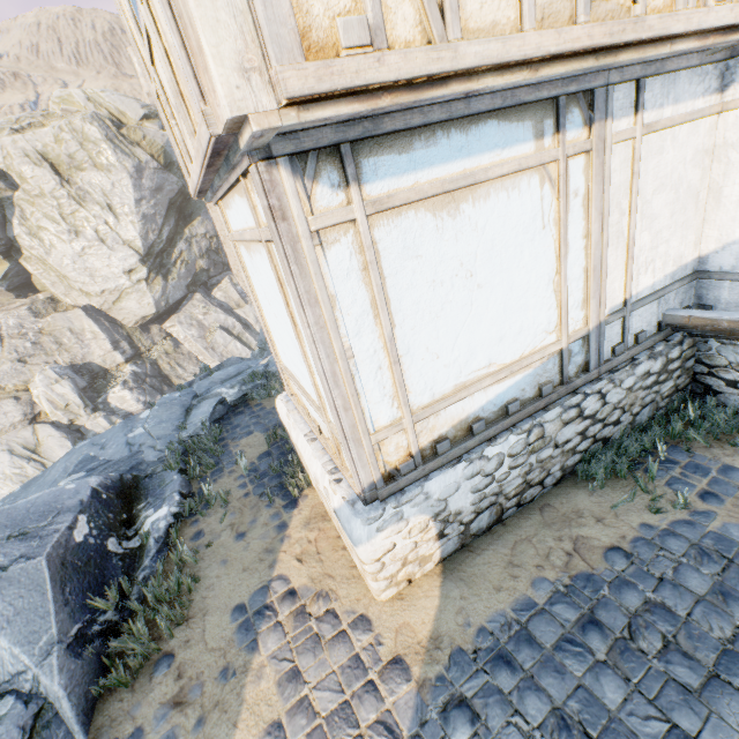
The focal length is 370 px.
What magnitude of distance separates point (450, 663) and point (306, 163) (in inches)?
155

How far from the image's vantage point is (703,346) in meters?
4.77

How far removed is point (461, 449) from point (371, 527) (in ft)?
3.81

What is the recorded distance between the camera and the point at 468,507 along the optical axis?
3.77 metres

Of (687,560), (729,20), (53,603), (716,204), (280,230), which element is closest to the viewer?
(280,230)

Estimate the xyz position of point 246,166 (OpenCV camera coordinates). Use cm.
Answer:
(-78, -128, 234)

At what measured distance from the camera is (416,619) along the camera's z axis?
11.2 ft

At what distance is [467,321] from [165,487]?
207 inches

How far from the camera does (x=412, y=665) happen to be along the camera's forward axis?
3.10 m

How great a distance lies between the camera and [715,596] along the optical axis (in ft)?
9.91

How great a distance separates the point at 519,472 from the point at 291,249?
127 inches

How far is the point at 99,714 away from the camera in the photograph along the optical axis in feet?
11.0

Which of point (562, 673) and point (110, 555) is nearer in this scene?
point (562, 673)

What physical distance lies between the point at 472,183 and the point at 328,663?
13.9 feet

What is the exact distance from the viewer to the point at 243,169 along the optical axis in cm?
245

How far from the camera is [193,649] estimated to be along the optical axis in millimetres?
3660

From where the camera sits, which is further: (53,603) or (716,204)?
(716,204)

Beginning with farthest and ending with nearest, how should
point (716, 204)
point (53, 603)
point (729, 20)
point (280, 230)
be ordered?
1. point (716, 204)
2. point (53, 603)
3. point (729, 20)
4. point (280, 230)

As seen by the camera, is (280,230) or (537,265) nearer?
(280,230)

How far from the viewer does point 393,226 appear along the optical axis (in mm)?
2744

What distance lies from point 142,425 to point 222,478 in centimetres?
336

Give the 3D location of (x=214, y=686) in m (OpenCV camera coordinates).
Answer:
(-1.39, 2.84, 3.32)

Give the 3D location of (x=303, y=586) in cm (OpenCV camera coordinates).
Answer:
(-72, 234, 399)
